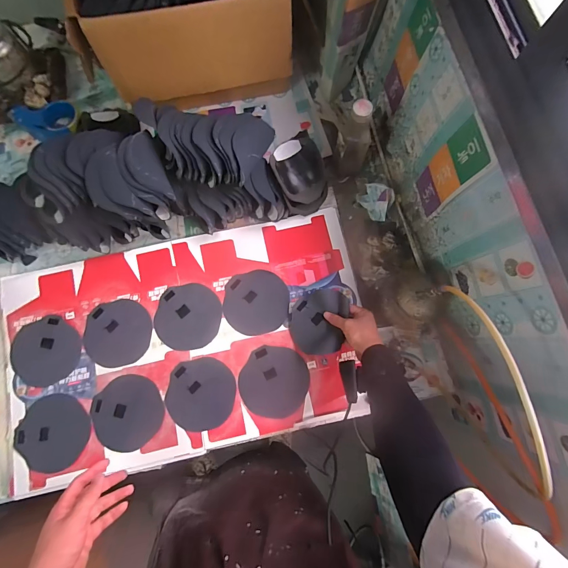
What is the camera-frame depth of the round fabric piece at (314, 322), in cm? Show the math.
Edge pixels: (319, 288), (319, 355)
Real size parallel to the image plane ≈ 14.6 cm
Size in pixels = 355 - 288 = 67 px
Focal length ≈ 320 px
Distance = focal length × real size / size in pixels = 320 × 14.6 / 67 = 69.7 cm
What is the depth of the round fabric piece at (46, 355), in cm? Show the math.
Edge pixels: (46, 316), (46, 387)
Real size parallel to the image plane ≈ 15.4 cm
Size in pixels = 387 - 316 = 71 px
Distance = focal length × real size / size in pixels = 320 × 15.4 / 71 = 69.4 cm
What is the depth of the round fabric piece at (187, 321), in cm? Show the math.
Edge pixels: (154, 317), (222, 317)
Real size parallel to the image plane ≈ 15.1 cm
Size in pixels = 222 - 154 = 68 px
Distance = focal length × real size / size in pixels = 320 × 15.1 / 68 = 71.1 cm
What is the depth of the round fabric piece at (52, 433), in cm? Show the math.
Edge pixels: (51, 394), (51, 474)
Real size parallel to the image plane ≈ 16.5 cm
Size in pixels = 474 - 394 = 80 px
Distance = focal length × real size / size in pixels = 320 × 16.5 / 80 = 66.0 cm
